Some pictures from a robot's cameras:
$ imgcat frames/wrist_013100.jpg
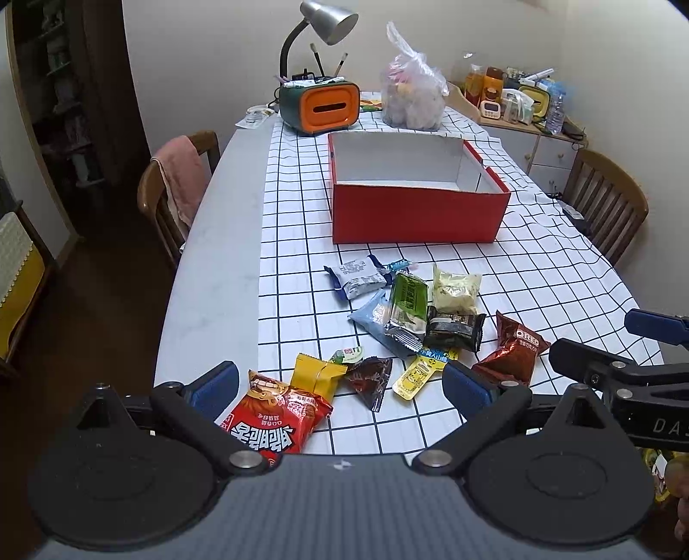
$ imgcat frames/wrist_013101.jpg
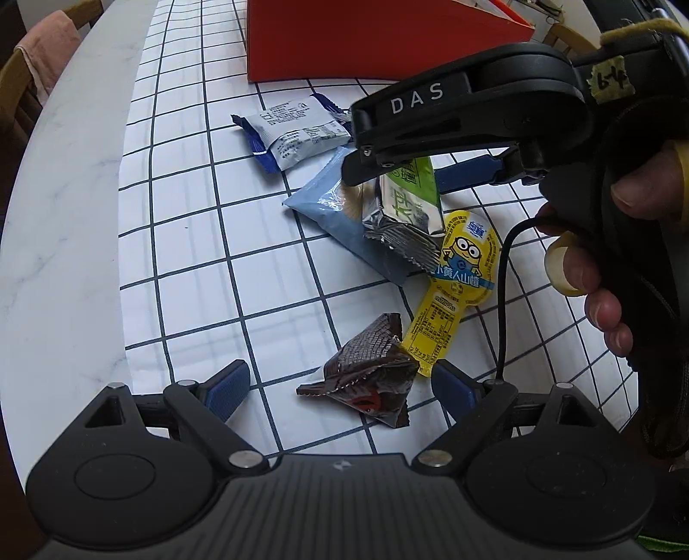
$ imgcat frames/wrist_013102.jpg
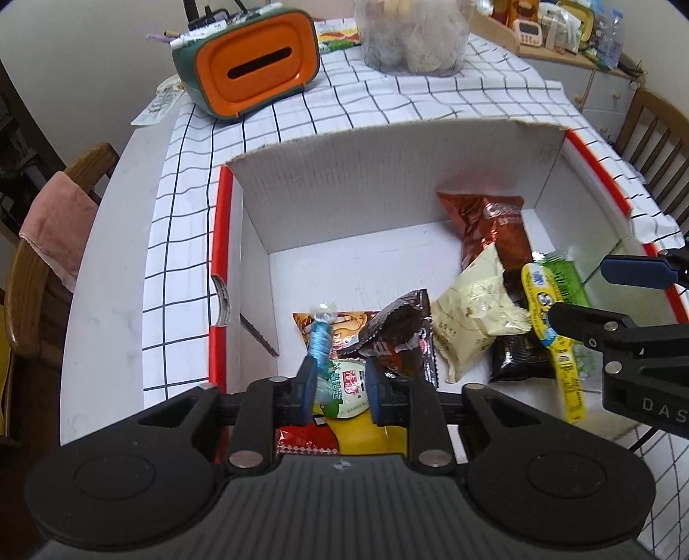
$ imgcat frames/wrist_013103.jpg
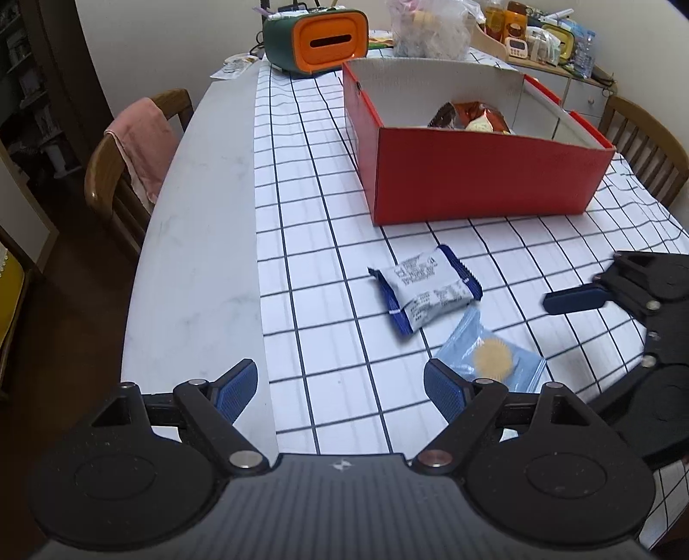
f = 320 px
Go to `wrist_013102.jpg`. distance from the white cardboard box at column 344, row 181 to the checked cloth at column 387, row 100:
10.2 inches
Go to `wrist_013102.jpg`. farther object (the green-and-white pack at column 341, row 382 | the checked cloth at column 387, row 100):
the checked cloth
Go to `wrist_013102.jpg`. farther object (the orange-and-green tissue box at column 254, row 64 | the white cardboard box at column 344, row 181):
the orange-and-green tissue box
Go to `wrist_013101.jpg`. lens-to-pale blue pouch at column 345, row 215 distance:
7.3 inches
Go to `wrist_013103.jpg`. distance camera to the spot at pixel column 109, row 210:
16.3 inches
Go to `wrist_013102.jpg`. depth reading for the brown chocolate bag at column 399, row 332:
6.4 inches
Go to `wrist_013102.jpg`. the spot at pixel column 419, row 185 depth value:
9.6 inches
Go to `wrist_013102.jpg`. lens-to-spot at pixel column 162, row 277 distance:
11.2 inches
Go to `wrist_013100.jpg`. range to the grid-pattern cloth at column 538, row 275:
18.3 inches
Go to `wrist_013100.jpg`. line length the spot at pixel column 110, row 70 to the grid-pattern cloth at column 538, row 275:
115.8 inches
